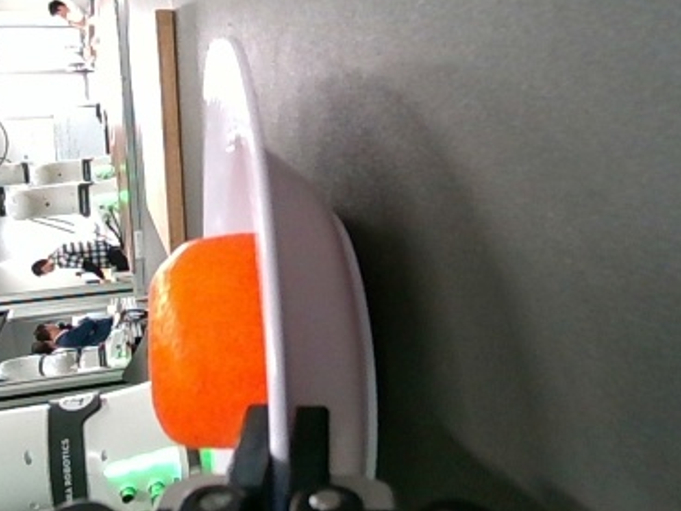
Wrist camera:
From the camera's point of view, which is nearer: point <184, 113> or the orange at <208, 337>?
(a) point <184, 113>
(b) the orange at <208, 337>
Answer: (b)
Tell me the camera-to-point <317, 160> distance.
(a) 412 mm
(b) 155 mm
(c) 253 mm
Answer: (c)
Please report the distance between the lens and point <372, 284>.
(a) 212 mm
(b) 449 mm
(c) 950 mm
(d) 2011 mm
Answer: (a)
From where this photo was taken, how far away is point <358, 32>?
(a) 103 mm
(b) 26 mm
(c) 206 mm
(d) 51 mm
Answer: (c)
